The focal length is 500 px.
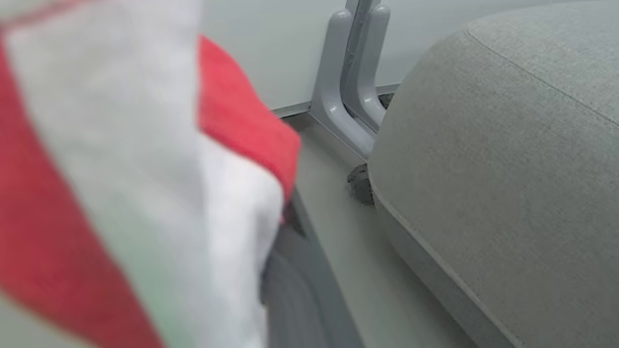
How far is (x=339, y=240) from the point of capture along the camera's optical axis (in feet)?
2.355

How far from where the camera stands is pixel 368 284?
673 millimetres

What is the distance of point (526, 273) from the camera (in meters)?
0.470

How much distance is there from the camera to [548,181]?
1.428ft

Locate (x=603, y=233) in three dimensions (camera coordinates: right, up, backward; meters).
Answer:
(0.225, -0.045, -0.406)

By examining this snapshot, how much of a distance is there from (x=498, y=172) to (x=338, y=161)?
0.400 m

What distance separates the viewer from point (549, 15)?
1.766 ft

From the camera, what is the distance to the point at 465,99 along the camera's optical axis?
497 mm

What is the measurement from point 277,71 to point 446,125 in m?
0.315

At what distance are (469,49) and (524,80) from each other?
7.3 centimetres

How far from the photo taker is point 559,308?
44.9cm

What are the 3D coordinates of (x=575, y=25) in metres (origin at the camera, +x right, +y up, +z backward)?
(0.266, 0.149, -0.508)

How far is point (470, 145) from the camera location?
0.493 meters

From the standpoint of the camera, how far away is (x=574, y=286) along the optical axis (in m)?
0.433

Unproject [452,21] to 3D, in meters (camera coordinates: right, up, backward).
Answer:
(0.261, 0.280, -0.914)
